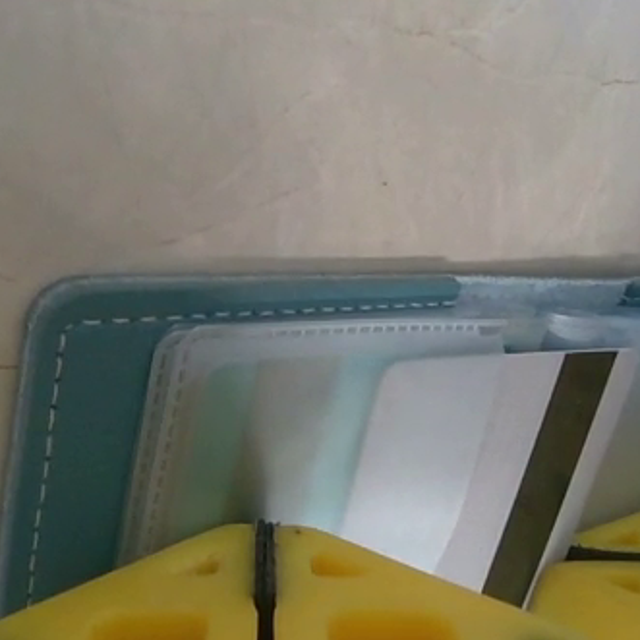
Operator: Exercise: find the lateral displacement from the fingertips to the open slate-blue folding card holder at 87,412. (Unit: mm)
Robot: left: 18
